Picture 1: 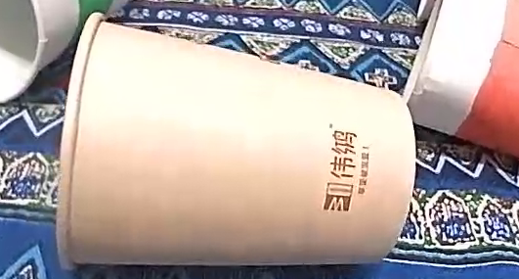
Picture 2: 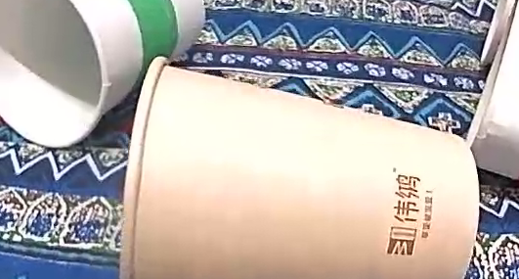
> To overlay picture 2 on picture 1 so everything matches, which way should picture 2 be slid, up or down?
up
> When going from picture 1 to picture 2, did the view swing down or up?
up
